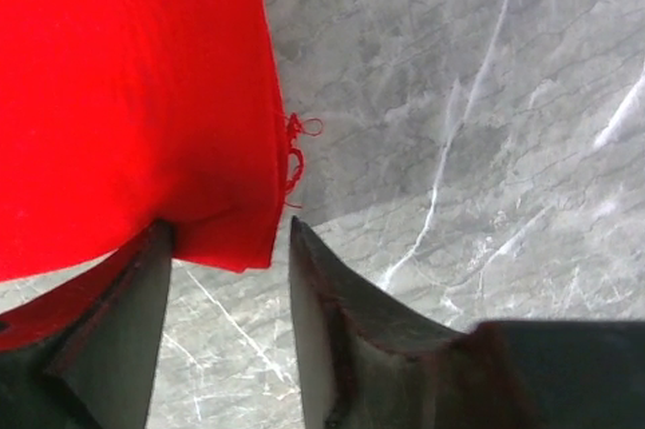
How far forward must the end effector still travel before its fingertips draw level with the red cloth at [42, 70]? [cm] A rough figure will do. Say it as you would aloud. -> One centimetre.
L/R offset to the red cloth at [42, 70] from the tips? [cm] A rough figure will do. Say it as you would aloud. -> Four centimetres to the left.
